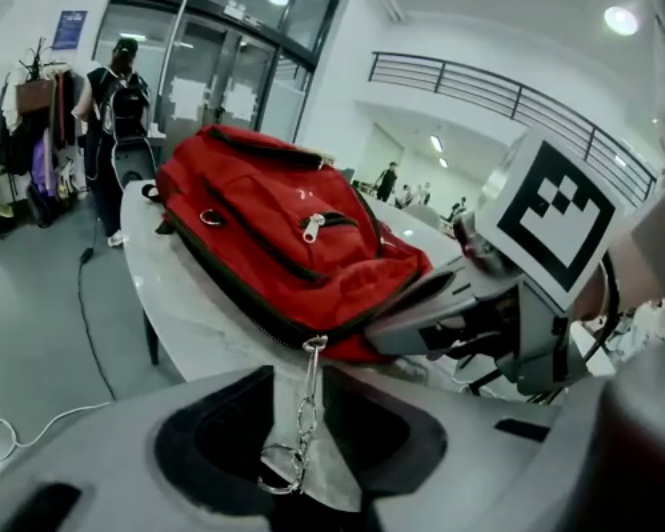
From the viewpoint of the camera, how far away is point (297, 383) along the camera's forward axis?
136mm

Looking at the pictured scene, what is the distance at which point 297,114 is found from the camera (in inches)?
131.40

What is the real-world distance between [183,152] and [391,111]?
5127 mm

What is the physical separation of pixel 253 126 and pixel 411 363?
3.79 metres

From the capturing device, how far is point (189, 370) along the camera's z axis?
104 millimetres

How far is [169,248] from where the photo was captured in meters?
0.19

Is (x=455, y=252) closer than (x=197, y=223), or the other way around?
(x=197, y=223)

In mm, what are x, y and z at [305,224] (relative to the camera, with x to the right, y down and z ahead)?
(-29, -46, 219)

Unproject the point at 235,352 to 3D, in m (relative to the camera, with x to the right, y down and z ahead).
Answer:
(-0.070, 0.065, 0.130)

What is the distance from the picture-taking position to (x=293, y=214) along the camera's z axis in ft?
0.72

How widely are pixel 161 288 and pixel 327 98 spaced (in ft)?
14.72

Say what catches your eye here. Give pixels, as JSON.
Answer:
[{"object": "zipper chain", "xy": [304, 422]}]

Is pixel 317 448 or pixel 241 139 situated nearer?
pixel 317 448

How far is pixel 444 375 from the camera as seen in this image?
7.33 inches

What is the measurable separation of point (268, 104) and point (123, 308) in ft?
11.87

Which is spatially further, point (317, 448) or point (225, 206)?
point (225, 206)

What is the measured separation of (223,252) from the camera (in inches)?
7.36

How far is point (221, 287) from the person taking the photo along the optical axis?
168 mm
